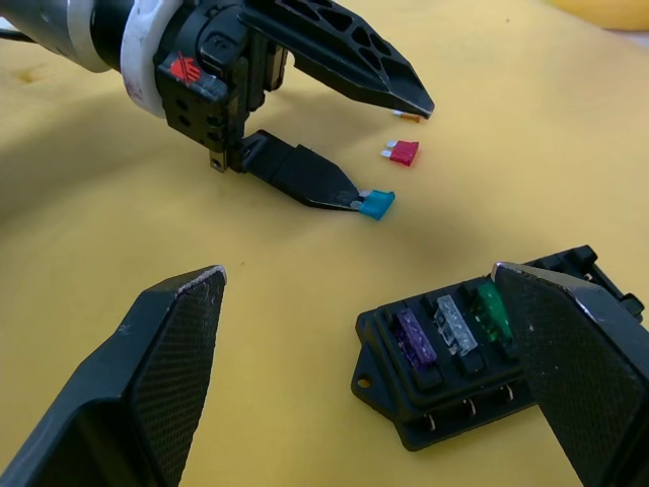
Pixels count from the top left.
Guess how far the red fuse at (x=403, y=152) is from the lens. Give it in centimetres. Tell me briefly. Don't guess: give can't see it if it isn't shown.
Depth: 24.0 centimetres.
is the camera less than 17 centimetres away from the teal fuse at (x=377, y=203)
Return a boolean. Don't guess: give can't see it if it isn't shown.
False
